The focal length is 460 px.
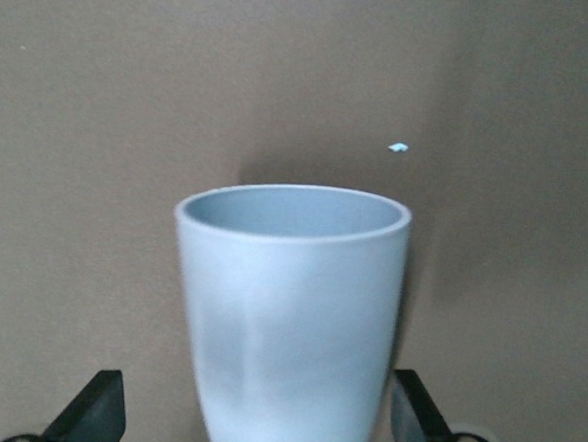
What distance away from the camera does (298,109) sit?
0.19 metres

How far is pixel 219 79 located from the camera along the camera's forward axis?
0.19m

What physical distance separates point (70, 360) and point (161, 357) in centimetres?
4.3

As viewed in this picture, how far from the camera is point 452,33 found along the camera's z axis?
0.19m

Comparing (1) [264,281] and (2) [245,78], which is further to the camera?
(2) [245,78]

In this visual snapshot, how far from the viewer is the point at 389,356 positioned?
0.657ft

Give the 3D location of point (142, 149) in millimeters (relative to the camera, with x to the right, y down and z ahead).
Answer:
(-66, -31, 196)

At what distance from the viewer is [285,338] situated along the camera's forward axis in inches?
5.59

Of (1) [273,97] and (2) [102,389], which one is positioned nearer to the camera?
(2) [102,389]

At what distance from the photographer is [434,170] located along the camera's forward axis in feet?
0.64

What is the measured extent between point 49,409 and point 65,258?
0.07m

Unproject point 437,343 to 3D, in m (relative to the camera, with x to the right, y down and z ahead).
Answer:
(0.063, 0.054, 0.203)

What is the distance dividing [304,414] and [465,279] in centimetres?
9.3

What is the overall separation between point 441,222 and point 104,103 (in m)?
0.15

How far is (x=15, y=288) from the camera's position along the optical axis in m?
0.20

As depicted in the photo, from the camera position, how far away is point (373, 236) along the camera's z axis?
0.494 feet

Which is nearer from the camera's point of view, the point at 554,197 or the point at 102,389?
the point at 102,389
